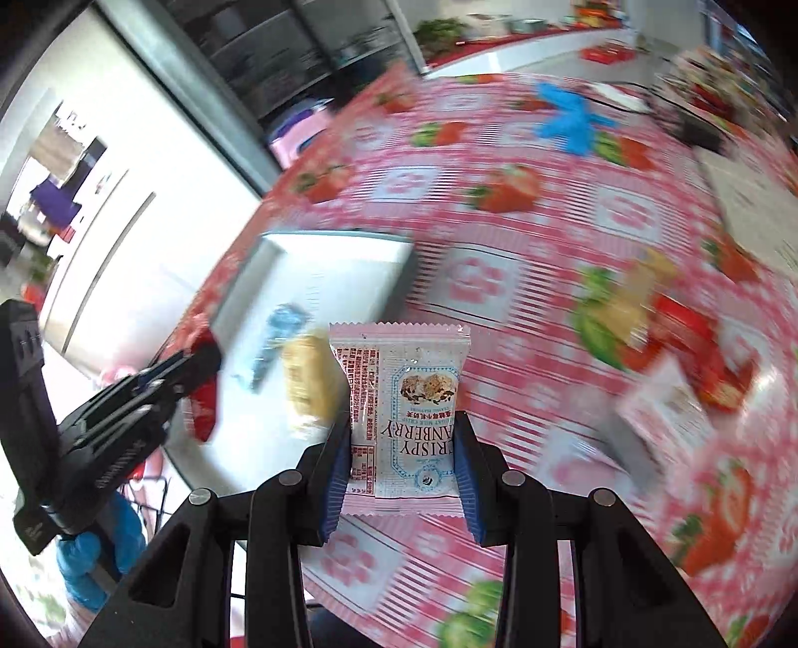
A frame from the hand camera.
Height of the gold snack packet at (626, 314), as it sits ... 0.7 inches
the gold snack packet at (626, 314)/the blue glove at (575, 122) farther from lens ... the blue glove
